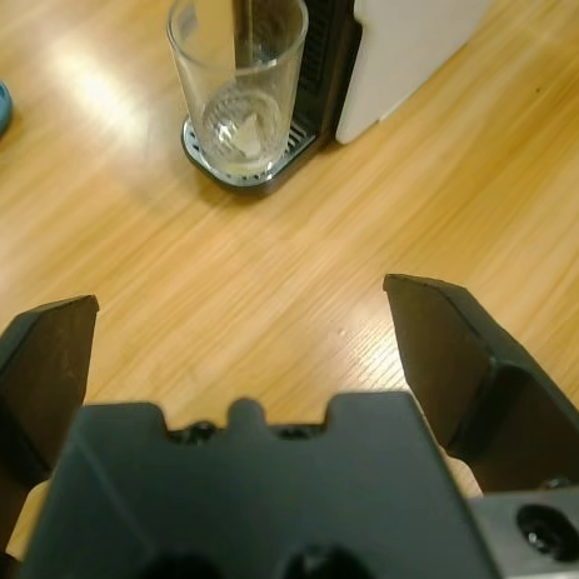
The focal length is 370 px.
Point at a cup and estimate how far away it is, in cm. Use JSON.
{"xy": [236, 49], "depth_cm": 23.8}
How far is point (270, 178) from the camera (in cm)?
26.1
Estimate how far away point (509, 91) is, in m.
0.304
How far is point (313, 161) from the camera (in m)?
0.292
